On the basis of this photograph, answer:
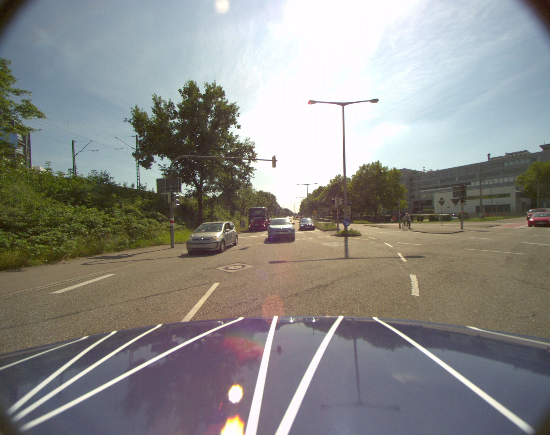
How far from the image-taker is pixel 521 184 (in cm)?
6990

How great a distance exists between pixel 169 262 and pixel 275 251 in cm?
466

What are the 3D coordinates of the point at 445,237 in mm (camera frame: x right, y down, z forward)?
(12079, 1270, 13798)

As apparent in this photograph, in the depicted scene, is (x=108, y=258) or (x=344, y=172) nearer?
(x=108, y=258)

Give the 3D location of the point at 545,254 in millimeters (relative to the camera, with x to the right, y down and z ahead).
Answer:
(10117, 1307, 7268)

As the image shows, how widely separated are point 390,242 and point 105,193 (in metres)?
22.6

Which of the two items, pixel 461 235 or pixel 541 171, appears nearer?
pixel 461 235

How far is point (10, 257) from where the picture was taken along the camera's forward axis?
6.59 meters

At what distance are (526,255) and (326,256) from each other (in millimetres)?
7239

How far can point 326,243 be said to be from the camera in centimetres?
1169

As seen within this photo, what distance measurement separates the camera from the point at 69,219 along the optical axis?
923 cm

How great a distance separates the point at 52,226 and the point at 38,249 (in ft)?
7.25

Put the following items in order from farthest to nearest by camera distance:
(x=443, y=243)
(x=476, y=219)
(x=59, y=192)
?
(x=476, y=219) > (x=59, y=192) > (x=443, y=243)

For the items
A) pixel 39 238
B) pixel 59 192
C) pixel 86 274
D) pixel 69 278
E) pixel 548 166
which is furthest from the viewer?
pixel 548 166

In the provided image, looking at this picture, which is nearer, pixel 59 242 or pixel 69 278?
pixel 69 278

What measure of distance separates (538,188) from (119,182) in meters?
113

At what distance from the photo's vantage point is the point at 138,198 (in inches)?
629

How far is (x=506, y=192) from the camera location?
2792 inches

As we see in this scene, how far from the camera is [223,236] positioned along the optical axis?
9.34 m

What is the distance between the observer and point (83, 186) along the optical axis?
45.0 ft

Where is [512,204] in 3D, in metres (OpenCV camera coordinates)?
(85.58, -5.46, 69.89)

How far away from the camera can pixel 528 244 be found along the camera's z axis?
9.73 metres

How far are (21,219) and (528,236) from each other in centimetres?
2726
